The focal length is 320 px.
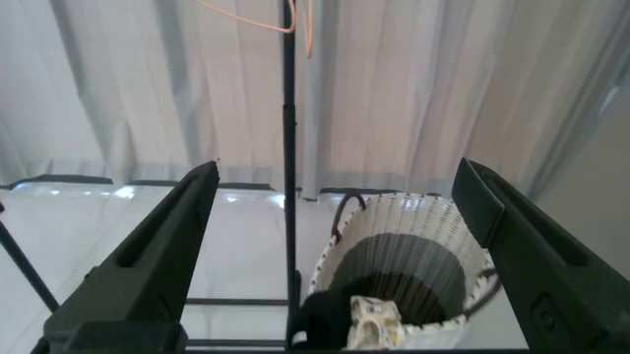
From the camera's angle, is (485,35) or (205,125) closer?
(485,35)

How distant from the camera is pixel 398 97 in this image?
4.441 feet

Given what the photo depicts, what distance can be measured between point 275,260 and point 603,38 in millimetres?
1500

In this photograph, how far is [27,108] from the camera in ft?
4.63

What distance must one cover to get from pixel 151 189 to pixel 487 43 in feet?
5.26

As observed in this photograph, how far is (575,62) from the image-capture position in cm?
123.7

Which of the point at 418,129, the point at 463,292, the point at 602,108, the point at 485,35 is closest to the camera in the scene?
the point at 463,292

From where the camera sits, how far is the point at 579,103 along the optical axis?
129.5 cm

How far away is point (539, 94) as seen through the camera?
1.33m

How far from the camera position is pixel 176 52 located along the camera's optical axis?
1.28m

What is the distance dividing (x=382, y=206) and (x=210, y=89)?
3.077 feet

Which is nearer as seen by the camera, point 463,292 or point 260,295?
point 463,292

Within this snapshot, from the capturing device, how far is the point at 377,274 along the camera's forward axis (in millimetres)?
992

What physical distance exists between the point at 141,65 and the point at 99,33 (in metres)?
0.18

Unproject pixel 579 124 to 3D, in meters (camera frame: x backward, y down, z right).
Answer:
(-1.321, -0.223, 1.132)

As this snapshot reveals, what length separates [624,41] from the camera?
1147mm

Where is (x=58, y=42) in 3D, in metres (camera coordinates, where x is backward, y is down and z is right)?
(-1.235, -0.527, -0.986)

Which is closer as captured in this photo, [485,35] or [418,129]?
[485,35]

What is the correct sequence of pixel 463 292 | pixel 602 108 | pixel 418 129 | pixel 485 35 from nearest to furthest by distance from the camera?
1. pixel 463 292
2. pixel 602 108
3. pixel 485 35
4. pixel 418 129

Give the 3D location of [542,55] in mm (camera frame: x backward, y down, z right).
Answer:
(-1244, -483, 920)

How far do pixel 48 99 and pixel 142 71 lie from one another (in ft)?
1.49

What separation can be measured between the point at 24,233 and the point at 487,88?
1980 mm

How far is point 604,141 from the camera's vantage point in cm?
100.7
